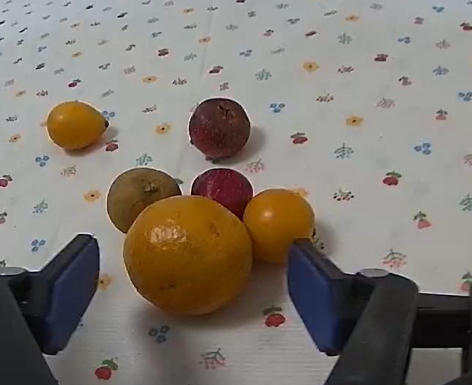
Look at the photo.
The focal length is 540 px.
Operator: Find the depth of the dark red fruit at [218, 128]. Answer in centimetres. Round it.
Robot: The camera is 22 cm from the dark red fruit at [218, 128].
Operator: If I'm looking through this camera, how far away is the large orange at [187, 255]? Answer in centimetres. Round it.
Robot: About 15 cm from the camera.
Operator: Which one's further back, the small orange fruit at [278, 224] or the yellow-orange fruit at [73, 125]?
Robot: The yellow-orange fruit sits farther back.
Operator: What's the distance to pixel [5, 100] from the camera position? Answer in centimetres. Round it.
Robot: The camera is 31 cm from pixel [5, 100].
